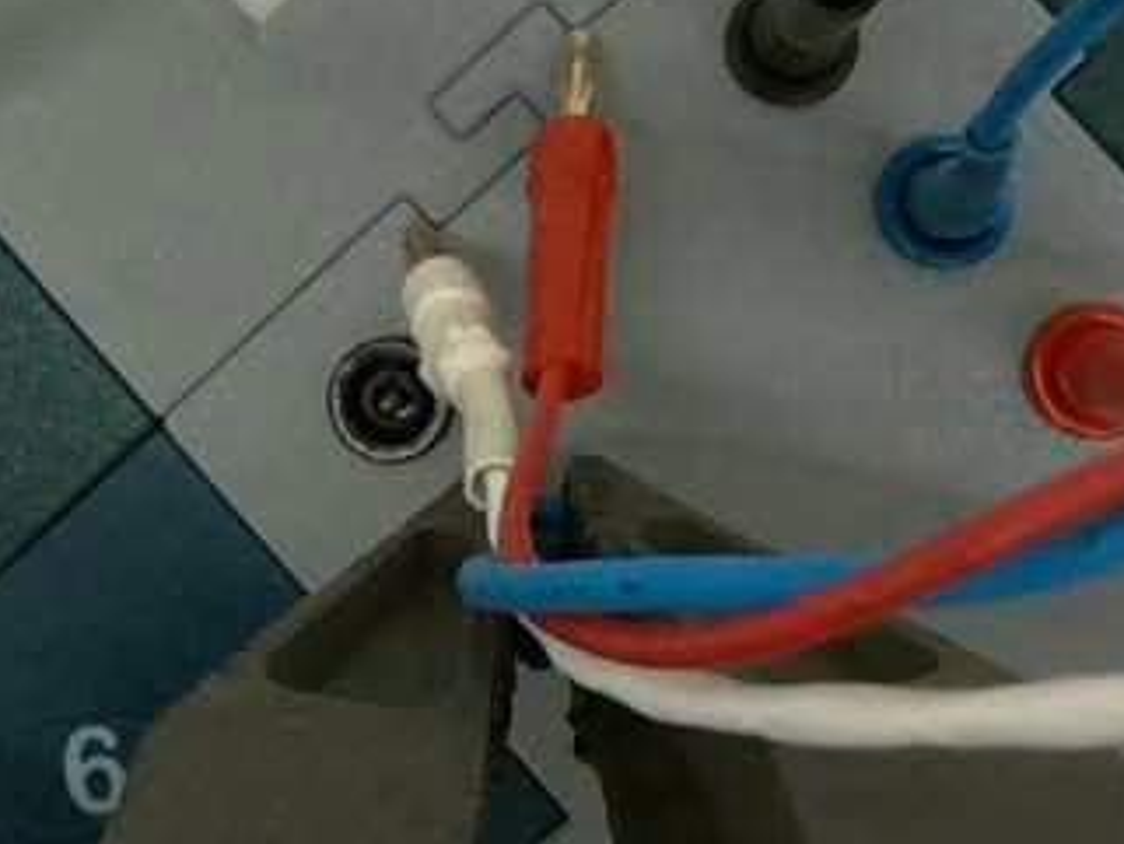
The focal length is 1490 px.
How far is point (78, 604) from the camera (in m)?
0.159
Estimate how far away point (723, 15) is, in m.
0.148
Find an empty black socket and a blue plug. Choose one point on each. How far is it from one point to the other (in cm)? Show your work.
Empty black socket: pixel (390, 404), depth ≈ 15.4 cm
Blue plug: pixel (950, 201), depth ≈ 14.3 cm
Gap in the image plane ≈ 5.8 cm
Depth gap = 15.4 - 14.3 = 1.1 cm
Distance = √(gap in the image plane² + depth gap²) = √(5.8² + 1.1²) = 5.9 cm
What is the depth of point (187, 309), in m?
0.156
